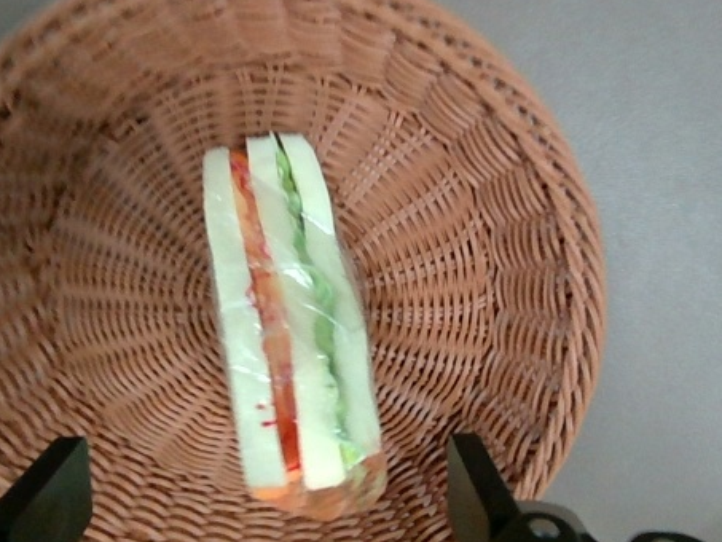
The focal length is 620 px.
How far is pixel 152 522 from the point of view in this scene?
0.305 meters

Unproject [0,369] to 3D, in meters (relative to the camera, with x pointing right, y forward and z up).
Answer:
(-0.168, 0.285, -0.046)

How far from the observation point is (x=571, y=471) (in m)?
0.330

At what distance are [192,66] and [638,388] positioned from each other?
0.869ft

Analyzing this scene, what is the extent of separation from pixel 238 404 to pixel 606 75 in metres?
0.212

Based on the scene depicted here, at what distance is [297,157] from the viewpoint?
0.257 m

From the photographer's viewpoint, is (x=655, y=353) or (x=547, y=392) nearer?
(x=547, y=392)

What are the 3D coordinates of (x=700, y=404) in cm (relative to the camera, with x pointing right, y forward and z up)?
(17.0, 31.7, -6.7)

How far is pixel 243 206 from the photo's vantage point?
0.242 meters

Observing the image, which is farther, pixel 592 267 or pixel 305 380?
pixel 592 267

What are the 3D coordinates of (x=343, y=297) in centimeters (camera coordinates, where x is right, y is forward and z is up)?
(-0.7, 22.9, -1.0)

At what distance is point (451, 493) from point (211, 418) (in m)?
0.189

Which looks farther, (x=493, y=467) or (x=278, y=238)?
(x=278, y=238)

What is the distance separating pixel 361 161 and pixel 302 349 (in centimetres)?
10.1

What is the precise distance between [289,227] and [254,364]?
0.181 ft

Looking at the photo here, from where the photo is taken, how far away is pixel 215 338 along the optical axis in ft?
0.985

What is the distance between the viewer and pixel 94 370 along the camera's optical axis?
0.307 meters

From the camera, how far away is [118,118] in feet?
0.901

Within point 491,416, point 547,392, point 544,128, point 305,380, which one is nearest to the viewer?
point 305,380

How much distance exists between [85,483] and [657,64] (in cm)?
27.5

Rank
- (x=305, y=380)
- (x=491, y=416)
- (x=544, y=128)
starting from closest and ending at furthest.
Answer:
1. (x=305, y=380)
2. (x=544, y=128)
3. (x=491, y=416)

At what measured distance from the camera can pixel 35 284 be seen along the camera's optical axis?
0.968 feet

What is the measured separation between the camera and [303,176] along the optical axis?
25.3 cm
